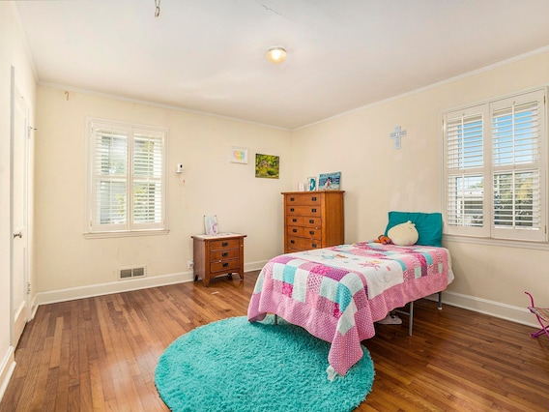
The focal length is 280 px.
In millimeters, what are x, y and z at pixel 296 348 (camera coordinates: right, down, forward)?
(182, 1185, 2349)

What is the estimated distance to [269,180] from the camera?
5.53 metres

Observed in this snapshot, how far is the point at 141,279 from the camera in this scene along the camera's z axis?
4180 mm

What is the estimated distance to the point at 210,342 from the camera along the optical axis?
8.15ft

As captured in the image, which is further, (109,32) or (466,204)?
(466,204)

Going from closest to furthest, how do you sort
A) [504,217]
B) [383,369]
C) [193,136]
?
[383,369], [504,217], [193,136]

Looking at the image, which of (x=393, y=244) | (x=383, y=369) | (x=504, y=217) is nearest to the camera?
(x=383, y=369)

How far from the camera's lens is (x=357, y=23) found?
238 cm

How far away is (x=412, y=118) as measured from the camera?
150 inches

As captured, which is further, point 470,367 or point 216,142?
point 216,142

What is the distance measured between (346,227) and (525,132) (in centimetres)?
254

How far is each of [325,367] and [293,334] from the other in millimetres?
570

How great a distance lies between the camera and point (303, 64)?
307 centimetres

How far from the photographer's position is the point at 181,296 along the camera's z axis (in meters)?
3.81

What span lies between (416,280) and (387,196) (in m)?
1.66

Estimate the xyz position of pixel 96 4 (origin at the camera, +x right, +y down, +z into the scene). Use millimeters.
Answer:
(-1366, -1545, 2189)

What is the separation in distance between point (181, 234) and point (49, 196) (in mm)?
1728

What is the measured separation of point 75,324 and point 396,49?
4272 millimetres

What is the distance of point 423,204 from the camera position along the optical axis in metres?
3.68

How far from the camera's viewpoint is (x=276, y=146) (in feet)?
18.5

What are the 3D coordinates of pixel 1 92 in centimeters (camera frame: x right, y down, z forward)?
(-187, -78, 196)

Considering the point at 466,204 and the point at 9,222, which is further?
the point at 466,204

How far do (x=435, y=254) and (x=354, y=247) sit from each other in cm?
86
